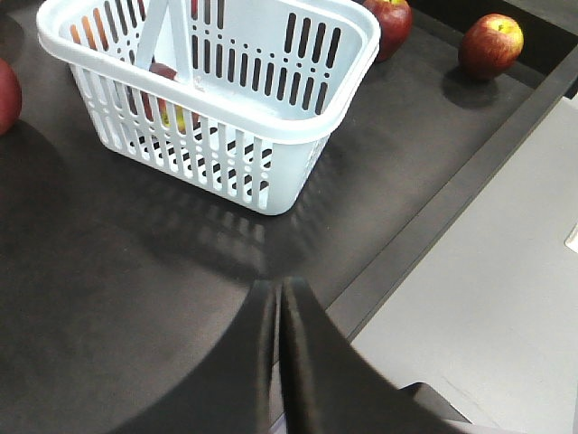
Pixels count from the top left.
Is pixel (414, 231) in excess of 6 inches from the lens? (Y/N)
Y

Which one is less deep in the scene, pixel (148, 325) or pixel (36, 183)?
Looks like pixel (148, 325).

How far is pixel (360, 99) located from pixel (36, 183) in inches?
Best guess: 15.5 inches.

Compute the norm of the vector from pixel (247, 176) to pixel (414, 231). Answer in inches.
6.6 inches or so.

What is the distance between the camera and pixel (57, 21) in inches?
Maybe 14.8 inches.

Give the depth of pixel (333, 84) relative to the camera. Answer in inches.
Depth: 18.8 inches.

